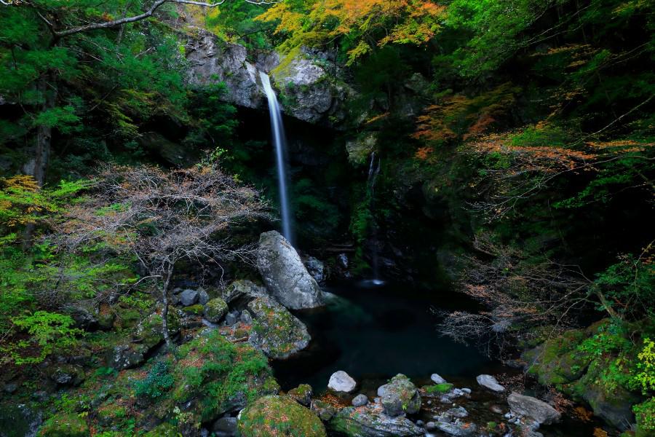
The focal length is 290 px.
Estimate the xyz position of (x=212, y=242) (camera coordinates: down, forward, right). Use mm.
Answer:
(970, 11391, -4561)

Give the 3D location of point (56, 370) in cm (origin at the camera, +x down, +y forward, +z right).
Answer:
(277, 522, -494)

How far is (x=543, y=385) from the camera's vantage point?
6383 millimetres

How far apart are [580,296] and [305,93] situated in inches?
510

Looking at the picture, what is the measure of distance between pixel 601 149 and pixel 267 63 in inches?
604

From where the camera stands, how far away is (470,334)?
28.4 feet

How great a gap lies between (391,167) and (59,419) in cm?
1208

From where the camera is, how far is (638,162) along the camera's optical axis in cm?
471

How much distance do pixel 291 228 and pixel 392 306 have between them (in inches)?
275

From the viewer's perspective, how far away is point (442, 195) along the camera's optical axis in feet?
33.5

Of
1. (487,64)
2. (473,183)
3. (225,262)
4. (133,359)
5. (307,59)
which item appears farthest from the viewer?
(307,59)

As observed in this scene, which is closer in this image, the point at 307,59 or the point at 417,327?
the point at 417,327

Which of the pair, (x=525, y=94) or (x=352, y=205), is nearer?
(x=525, y=94)

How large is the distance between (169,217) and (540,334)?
943 cm

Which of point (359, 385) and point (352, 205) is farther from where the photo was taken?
point (352, 205)

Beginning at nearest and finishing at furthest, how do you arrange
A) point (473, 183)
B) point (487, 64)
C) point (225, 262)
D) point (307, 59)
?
point (487, 64) → point (473, 183) → point (225, 262) → point (307, 59)

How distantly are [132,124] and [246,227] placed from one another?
5.69 meters

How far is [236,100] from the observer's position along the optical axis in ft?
44.3

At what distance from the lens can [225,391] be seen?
5523 millimetres

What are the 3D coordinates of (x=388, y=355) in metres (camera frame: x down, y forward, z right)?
(3.96, 8.26, 1.75)

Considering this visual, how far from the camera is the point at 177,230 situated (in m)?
6.83

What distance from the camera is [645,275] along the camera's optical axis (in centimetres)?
494

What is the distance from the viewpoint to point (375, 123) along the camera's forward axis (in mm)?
13195
